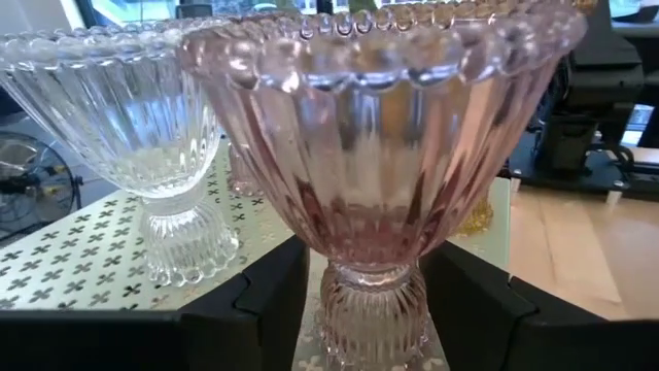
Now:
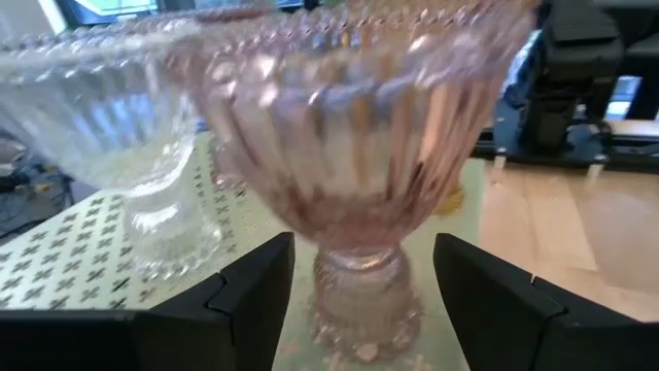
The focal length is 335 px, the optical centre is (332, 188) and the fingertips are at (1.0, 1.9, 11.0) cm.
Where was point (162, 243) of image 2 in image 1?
[179, 248]
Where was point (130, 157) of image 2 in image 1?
[158, 156]
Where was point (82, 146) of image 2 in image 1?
[112, 143]
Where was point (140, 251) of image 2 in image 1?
[155, 256]
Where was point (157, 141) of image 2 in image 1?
[186, 141]
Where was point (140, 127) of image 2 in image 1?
[172, 125]
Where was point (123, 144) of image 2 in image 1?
[152, 143]
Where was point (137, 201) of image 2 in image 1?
[157, 203]
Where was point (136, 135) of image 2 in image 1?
[167, 134]
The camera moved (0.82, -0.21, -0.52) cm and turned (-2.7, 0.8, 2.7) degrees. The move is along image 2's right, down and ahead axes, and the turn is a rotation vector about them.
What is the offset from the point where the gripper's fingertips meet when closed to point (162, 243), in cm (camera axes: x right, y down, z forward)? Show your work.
In image 1: (179, 248)
Lens distortion: small
Without the rotation = (179, 248) rotated by (2.7, -0.8, -2.7) degrees = (177, 239)
Parallax in x = 177 − 162 = 15 px
Pixels from centre = 177 − 332 = -155 px
Depth = (focal length × move right − pixels from centre × move ahead) / parallax = (335 × 0.82 − (-155) × (-0.52)) / 15 = (274.7 − 80.6) / 15 = 194.1 / 15 = 12.9 cm
Right of the camera = (x − centre x) × depth / focal length = (162 − 332) × 12.9 / 335 = -6.5 cm
Down from the camera = (y − centre y) × depth / focal length = (243 − 188) × 12.9 / 335 = 2.1 cm
Offset = (right, down, depth) − fingertips = (-6.5, 2.1, 12.9) − (1.0, 1.9, 11.0) = (-7.5, 0.2, 1.9) cm
Between the fingers? no
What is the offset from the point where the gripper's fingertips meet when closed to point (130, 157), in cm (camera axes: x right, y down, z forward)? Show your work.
In image 1: (158, 156)
Lens distortion: small
Without the rotation = (158, 156) rotated by (2.7, -0.8, -2.7) degrees = (149, 148)
Parallax in x = 149 − 130 = 19 px
Pixels from centre = 149 − 332 = -183 px
Depth = (focal length × move right − pixels from centre × move ahead) / parallax = (335 × 0.82 − (-183) × (-0.52)) / 19 = (274.7 − 95.16) / 19 = 179.54 / 19 = 9.4 cm
Right of the camera = (x − centre x) × depth / focal length = (130 − 332) × 9.4 / 335 = -5.7 cm
Down from the camera = (y − centre y) × depth / focal length = (157 − 188) × 9.4 / 335 = -0.9 cm
Offset = (right, down, depth) − fingertips = (-5.7, -0.9, 9.4) − (1.0, 1.9, 11.0) = (-6.7, -2.8, -1.6) cm
Between the fingers? no
